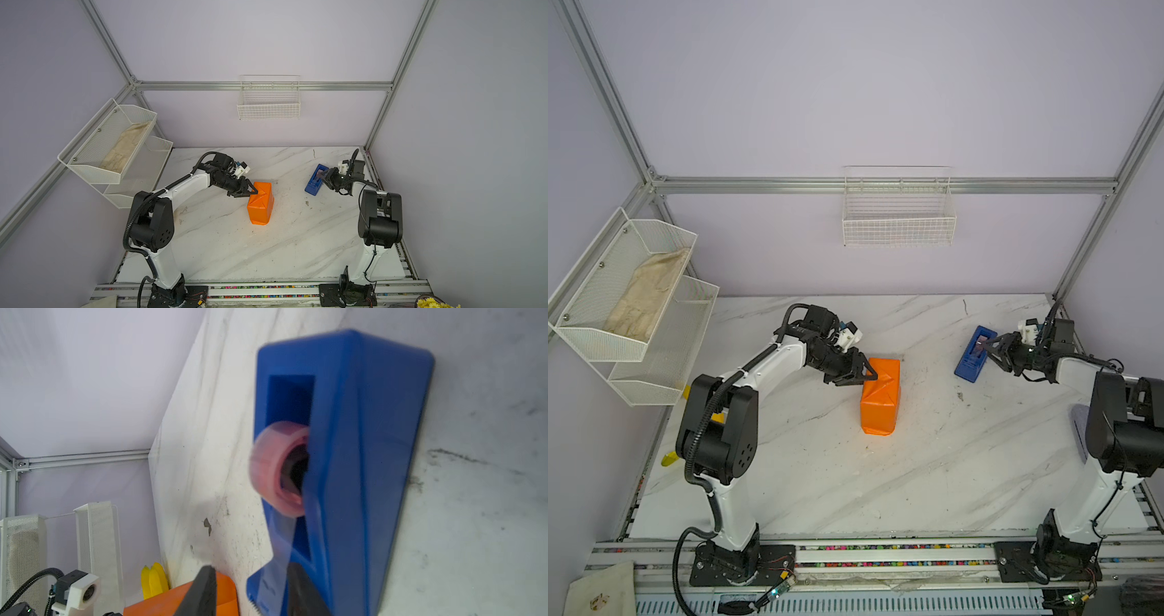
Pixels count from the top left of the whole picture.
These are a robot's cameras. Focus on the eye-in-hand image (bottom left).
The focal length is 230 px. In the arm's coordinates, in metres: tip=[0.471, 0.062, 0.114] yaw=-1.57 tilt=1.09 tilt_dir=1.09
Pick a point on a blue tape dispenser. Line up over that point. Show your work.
Blue tape dispenser: at (368, 459)
Spot straight below the gripper: (309, 552)
Error right in the image ≈ 0.023 m
Error up in the image ≈ 0.045 m
Image right, in the arm's axes = (cos(yaw), sin(yaw)) = (cos(-1.57), sin(-1.57)) = (0.001, -1.000)
Image up, in the arm's axes = (-sin(yaw), cos(yaw)) = (1.000, 0.001)
Move = error right × image right + error up × image up = 0.023 × (0.001, -1.000) + 0.045 × (1.000, 0.001) = (0.045, -0.023) m
Target = tip + move = (0.471, 0.062) + (0.045, -0.023) = (0.516, 0.039) m
Distance to move = √(0.045² + (-0.023)²) = 0.051 m
Lined up to begin with (within 0.02 m)? 0.051 ≥ 0.02, so no
